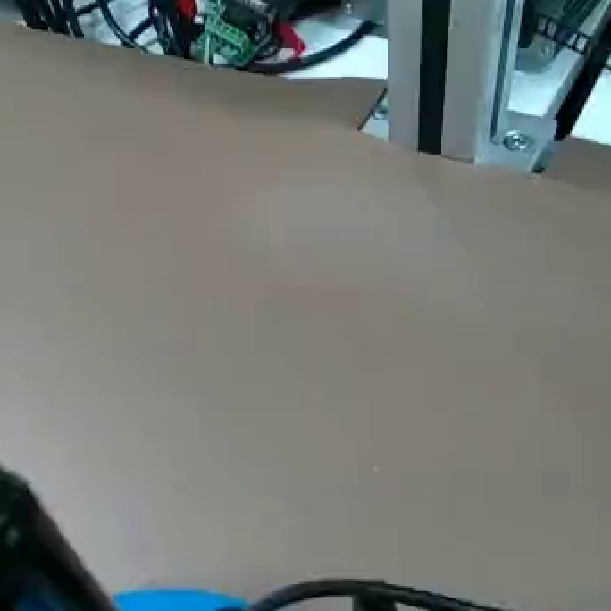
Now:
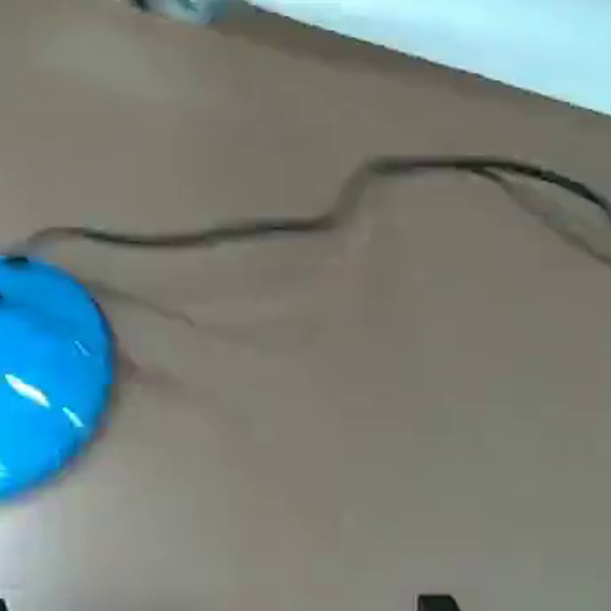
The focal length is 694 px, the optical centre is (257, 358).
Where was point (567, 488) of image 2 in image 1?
out of view
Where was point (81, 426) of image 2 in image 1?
out of view
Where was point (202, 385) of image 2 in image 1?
out of view
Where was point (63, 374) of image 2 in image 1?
out of view
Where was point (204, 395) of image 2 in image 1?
out of view
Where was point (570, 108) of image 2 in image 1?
out of view
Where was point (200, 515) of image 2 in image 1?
out of view
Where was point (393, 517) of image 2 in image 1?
out of view
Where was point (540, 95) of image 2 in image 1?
out of view
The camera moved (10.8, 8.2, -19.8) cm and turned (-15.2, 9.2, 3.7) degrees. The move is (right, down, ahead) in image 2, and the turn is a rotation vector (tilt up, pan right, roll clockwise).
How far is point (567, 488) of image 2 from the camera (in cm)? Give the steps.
Same point in image 1: out of view, so can't triangulate
Depth ≈ 34.3 cm
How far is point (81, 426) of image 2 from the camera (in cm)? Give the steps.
Same point in image 1: out of view, so can't triangulate
Depth ≈ 35.4 cm
